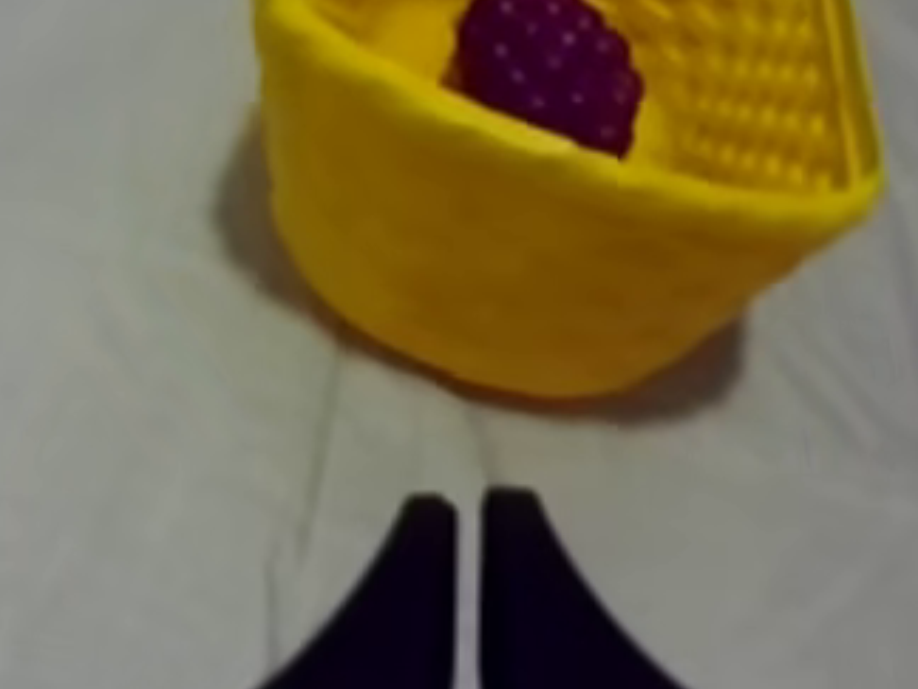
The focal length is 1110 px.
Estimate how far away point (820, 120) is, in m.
0.346
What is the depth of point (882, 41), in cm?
56.3
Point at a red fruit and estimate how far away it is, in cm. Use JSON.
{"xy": [545, 63], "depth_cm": 37.3}
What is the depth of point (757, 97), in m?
0.392
